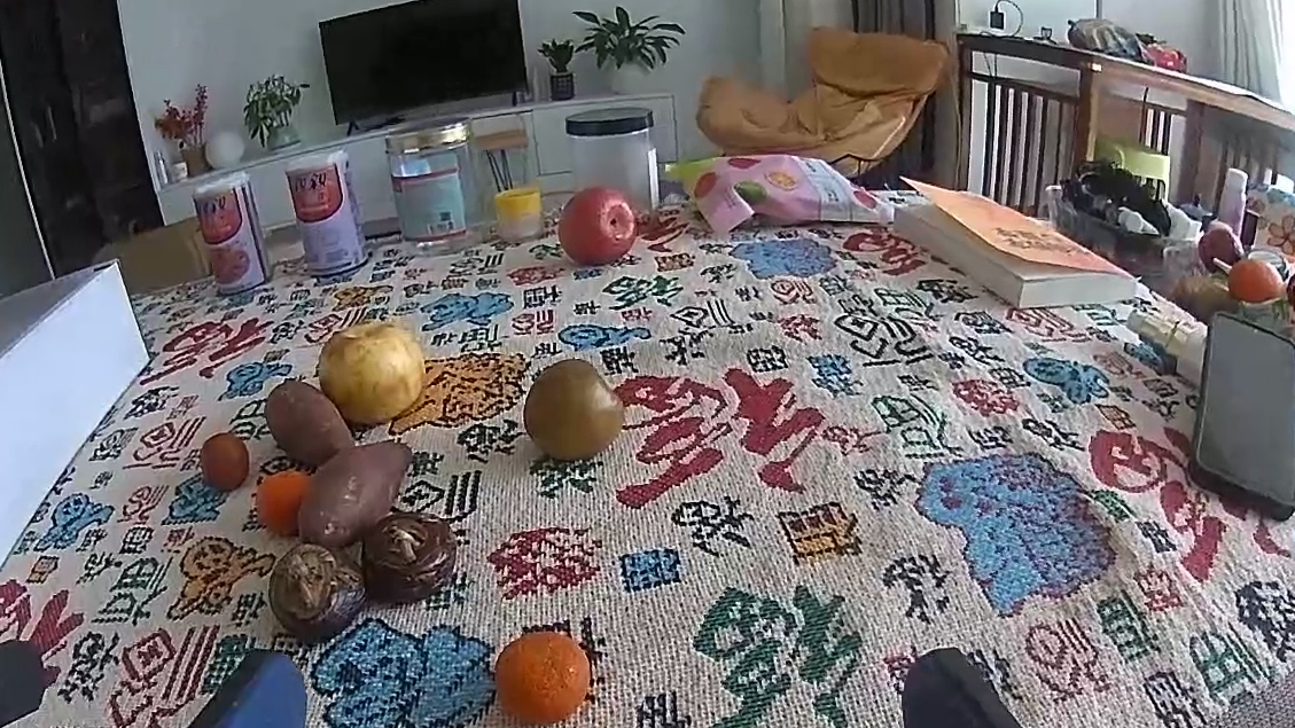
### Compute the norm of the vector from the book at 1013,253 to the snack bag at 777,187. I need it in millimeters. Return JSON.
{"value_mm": 244}

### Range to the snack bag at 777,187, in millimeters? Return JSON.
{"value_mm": 631}

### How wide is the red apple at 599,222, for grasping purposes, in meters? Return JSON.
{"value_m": 0.067}

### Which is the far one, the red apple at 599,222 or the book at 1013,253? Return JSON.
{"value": "red apple"}

